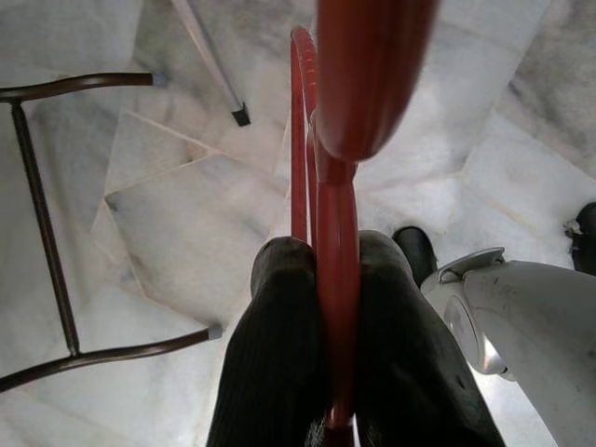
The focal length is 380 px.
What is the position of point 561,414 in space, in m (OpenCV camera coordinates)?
(0.132, 0.099, 0.197)

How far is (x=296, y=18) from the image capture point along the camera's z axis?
2.116 ft

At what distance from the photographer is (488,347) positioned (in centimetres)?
31.3

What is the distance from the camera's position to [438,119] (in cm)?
63.0

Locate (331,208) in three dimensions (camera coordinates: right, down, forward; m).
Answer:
(0.005, -0.003, 0.073)

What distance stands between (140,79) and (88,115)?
0.158m

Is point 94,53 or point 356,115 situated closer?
point 356,115

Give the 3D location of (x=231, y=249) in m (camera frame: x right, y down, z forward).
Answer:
(-0.130, 0.048, 0.687)

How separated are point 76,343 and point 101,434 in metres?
0.273

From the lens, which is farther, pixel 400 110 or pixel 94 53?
pixel 94 53

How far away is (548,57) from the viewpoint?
606mm

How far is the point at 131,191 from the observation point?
0.706m

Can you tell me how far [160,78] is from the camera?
68.2 centimetres

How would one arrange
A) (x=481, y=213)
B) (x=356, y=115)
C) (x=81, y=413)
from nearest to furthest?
1. (x=356, y=115)
2. (x=481, y=213)
3. (x=81, y=413)

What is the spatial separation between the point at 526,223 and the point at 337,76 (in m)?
0.666

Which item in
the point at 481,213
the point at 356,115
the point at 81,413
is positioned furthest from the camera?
the point at 81,413

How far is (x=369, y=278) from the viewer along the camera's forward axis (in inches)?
2.75

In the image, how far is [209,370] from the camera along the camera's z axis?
0.708 meters

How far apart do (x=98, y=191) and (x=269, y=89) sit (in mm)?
374

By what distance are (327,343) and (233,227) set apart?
63.0 cm

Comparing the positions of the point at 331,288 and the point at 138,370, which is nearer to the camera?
the point at 331,288

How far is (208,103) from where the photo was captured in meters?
0.675

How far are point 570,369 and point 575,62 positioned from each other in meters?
0.600
